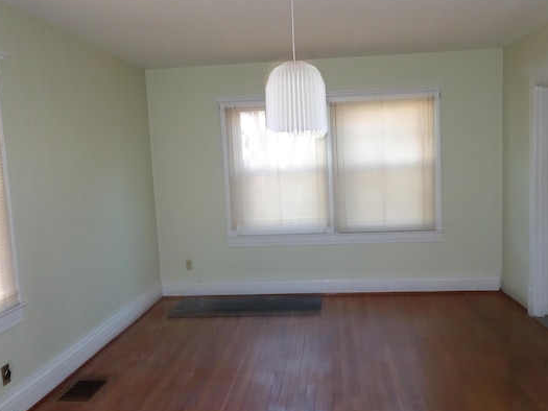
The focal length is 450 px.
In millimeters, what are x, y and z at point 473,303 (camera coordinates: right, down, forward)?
(1984, 972, 4418)

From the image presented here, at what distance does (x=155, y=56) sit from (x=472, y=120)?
3.23 metres

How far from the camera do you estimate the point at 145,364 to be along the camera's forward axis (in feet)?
11.3

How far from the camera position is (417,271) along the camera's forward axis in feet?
15.9

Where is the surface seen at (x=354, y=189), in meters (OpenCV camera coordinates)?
(0.86, -0.17, 4.80)

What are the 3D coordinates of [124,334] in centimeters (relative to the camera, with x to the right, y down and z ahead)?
(-134, 116, 408)

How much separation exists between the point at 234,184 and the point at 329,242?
1.22 meters

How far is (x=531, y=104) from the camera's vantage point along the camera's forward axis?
3863mm

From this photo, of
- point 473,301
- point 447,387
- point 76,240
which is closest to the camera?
point 447,387

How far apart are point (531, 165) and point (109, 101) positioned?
12.4ft

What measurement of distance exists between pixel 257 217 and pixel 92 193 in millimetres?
1777

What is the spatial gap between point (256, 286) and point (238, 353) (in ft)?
4.92

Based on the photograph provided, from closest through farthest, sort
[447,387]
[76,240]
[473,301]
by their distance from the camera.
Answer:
[447,387] → [76,240] → [473,301]

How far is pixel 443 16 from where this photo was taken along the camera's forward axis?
3382mm

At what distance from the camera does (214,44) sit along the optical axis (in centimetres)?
399

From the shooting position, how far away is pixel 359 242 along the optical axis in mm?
4860

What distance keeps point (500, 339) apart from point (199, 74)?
384cm

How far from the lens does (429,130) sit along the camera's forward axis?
468 centimetres

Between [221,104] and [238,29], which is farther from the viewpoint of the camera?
[221,104]

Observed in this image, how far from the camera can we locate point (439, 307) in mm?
4362

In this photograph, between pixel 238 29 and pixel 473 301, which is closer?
pixel 238 29

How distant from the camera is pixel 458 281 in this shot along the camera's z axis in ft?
15.7

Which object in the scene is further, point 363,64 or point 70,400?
point 363,64
